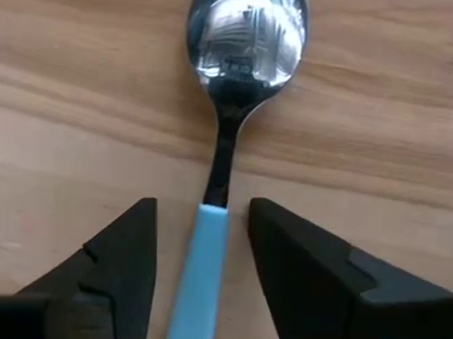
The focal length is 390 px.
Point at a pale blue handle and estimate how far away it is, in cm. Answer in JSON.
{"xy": [195, 313], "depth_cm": 10.9}
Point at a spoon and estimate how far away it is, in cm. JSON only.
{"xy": [248, 18], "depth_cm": 9.5}
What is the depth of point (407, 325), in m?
0.048
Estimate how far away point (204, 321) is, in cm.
10.9
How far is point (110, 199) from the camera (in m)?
0.114
